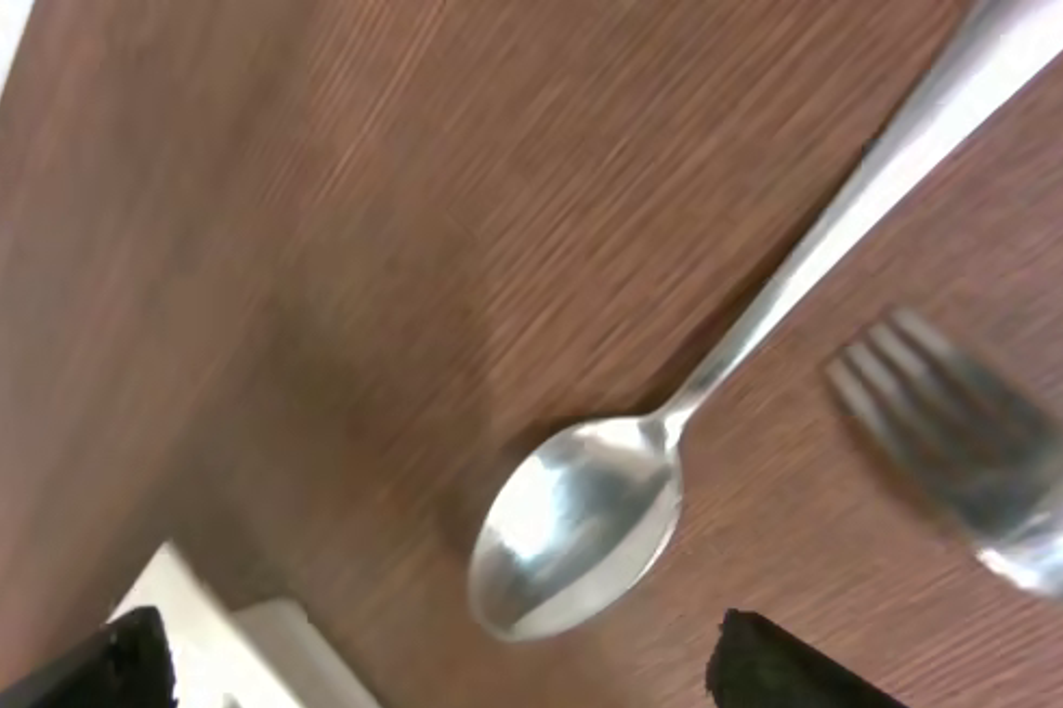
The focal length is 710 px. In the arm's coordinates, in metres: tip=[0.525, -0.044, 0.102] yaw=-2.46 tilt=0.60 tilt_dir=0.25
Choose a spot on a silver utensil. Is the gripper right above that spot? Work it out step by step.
Silver utensil: pixel (1040, 499)
Where the gripper would land: (637, 472)
Gap right in the picture ≈ 0.079 m
Gap up in the picture ≈ 0.003 m
Picture right, in the arm's axes = (cos(yaw), sin(yaw)) = (cos(-2.46), sin(-2.46)) = (-0.777, -0.630)
Picture up, in the arm's axes = (-sin(yaw), cos(yaw)) = (0.630, -0.777)
Move = gap right × picture right + gap up × picture up = 0.079 × (-0.777, -0.630) + 0.003 × (0.630, -0.777) = (-0.059, -0.052) m
New position = tip + move = (0.525, -0.044) + (-0.059, -0.052) = (0.466, -0.096) m
Length of the move = √((-0.059)² + (-0.052)²) = 0.079 m
Lined up (within 0.02 m)? 0.079 ≥ 0.02, so no
